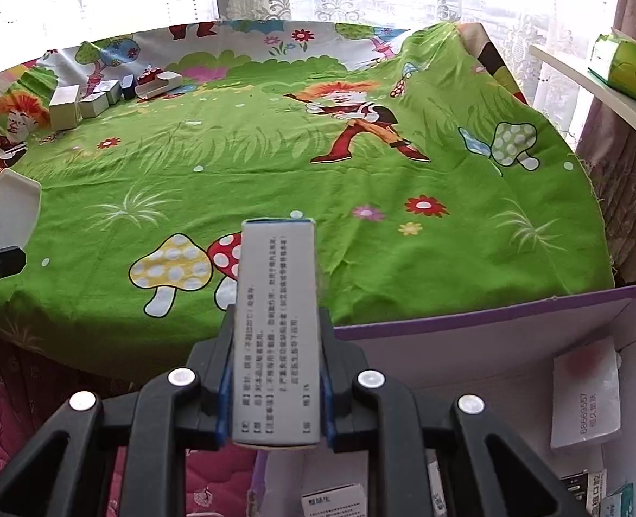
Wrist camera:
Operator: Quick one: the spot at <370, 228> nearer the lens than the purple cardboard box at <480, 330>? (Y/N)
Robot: N
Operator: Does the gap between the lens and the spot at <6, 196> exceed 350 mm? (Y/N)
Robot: N
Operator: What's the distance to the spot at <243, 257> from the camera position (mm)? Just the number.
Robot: 103
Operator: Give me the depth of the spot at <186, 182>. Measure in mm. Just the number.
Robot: 294
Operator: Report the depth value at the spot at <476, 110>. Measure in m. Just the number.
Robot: 0.333
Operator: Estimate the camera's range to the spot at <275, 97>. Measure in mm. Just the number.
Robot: 443
